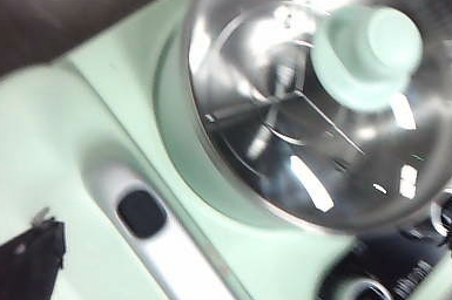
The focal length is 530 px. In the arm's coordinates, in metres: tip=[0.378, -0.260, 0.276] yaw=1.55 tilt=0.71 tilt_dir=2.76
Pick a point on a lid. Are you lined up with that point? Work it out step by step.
Lid: pixel (329, 63)
Spot straight below the gripper: (183, 250)
Gap right in the picture ≈ 0.053 m
Gap up in the picture ≈ 0.076 m
Picture right, in the arm's axes = (cos(yaw), sin(yaw)) = (cos(1.55), sin(1.55)) = (0.021, 1.000)
Picture up, in the arm's axes = (-sin(yaw), cos(yaw)) = (-1.000, 0.021)
Move = gap right × picture right + gap up × picture up = 0.053 × (0.021, 1.000) + 0.076 × (-1.000, 0.021) = (-0.075, 0.055) m
New position = tip + move = (0.378, -0.260) + (-0.075, 0.055) = (0.303, -0.205) m
Length of the move = √((-0.075)² + 0.055²) = 0.093 m
Lined up (within 0.02 m)? 0.093 ≥ 0.02, so no
